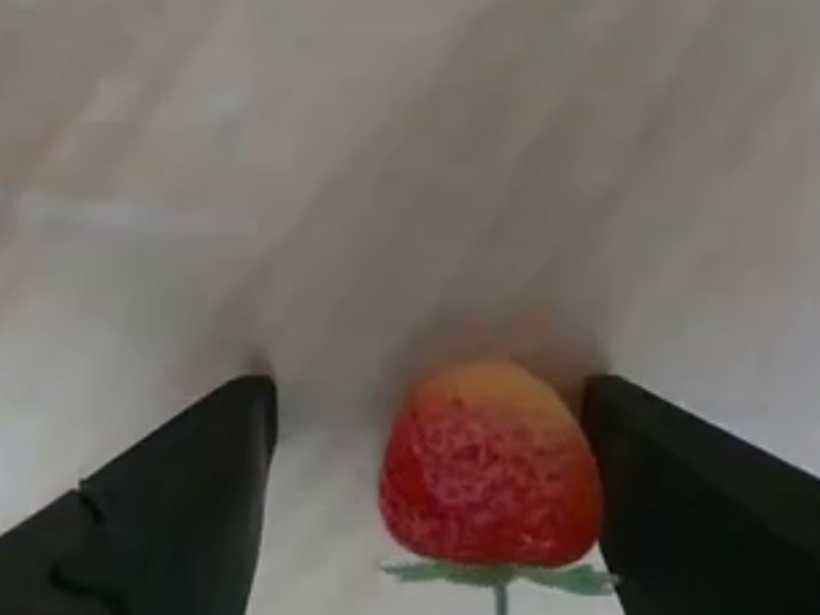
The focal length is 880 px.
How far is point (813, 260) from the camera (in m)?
0.10
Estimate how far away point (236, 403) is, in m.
0.10
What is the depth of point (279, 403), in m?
0.10
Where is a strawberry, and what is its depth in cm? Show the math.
Location: (492, 467)
Edge pixels: (381, 462), (594, 462)
Size in pixels = 594 − 381 = 213 px
Actual size ≈ 2.3 cm
Distance = focal length × actual size ÷ size in pixels = 880 × 2.3 ÷ 213 = 9.5 cm
